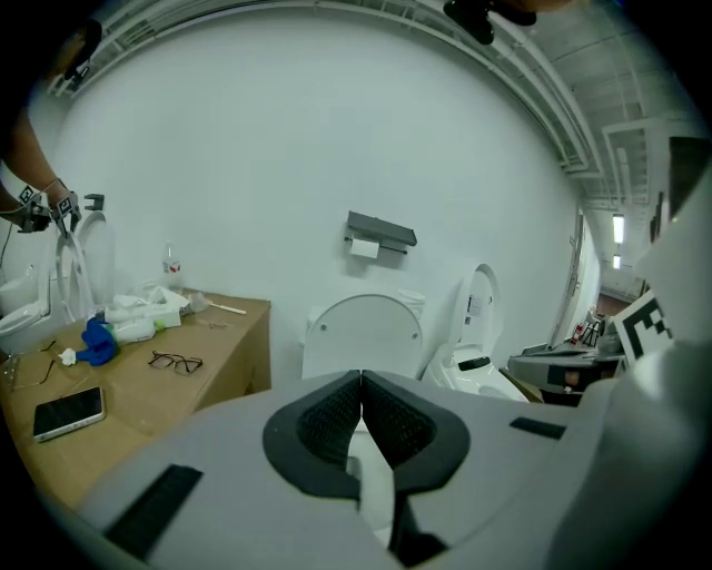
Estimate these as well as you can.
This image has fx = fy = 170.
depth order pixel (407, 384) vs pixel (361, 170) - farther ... Pixel (361, 170)
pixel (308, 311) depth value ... 0.71 m
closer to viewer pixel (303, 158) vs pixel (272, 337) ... Pixel (303, 158)
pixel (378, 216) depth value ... 0.67 m
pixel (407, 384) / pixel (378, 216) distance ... 0.68 m
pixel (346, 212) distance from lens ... 0.64 m
